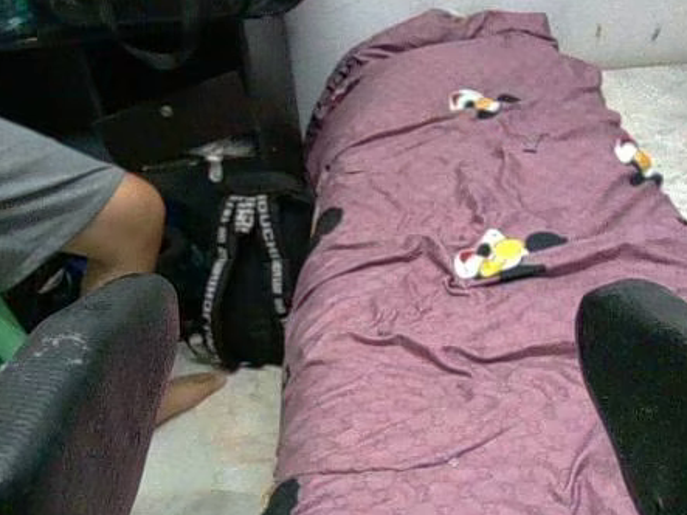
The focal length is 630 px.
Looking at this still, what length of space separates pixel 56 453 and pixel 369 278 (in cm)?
70.1

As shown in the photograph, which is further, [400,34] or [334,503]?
[400,34]

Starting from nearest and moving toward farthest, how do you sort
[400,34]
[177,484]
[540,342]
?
[540,342] → [177,484] → [400,34]

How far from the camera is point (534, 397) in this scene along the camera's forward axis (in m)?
0.560

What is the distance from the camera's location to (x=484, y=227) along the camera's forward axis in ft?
2.653

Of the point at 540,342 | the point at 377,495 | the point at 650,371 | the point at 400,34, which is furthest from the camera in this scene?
the point at 400,34

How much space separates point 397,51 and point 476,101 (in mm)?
240

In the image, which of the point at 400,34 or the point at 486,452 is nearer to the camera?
the point at 486,452

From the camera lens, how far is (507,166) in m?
0.928

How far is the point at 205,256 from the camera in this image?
1.250m

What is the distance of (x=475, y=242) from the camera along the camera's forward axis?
0.783 metres

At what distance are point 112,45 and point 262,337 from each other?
1.874 ft

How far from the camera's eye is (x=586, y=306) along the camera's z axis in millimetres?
98

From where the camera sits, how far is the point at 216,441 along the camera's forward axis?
3.547 feet

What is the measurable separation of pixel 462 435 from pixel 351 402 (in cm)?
10.9

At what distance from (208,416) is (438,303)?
602 millimetres

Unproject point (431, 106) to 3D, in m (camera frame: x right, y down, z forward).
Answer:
(0.154, -0.267, 1.116)

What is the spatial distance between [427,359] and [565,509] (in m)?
0.201

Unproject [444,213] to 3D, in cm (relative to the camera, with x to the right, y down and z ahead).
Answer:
(13.5, -6.0, 85.6)

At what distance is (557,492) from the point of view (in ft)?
1.557

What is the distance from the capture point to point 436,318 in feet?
2.220

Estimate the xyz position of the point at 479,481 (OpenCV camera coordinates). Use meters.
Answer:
(0.105, 0.173, 0.487)

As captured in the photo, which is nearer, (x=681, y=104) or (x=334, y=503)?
(x=334, y=503)
